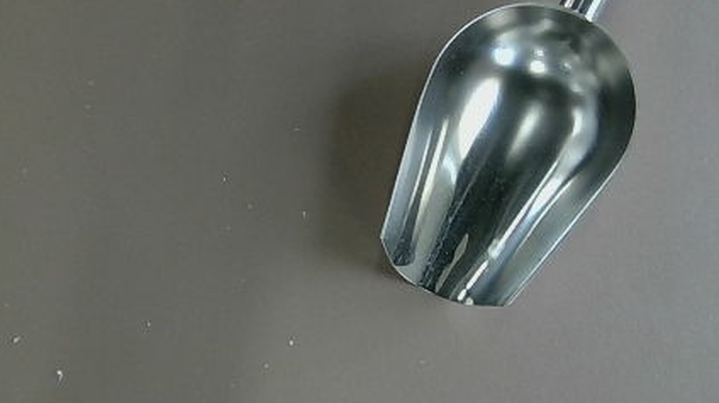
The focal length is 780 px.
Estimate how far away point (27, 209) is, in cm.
38.8
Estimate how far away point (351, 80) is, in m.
0.398
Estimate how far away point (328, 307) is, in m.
0.388
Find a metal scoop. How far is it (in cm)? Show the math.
Pixel: (524, 119)
Endpoints: (460, 30), (633, 88)
Size in pixels = √((633 - 460)² + (88 - 30)²) = 182 px
Real size ≈ 8.2 cm
Depth = focal length · real size / size in pixels = 780 · 8.2 / 182 = 35.1 cm
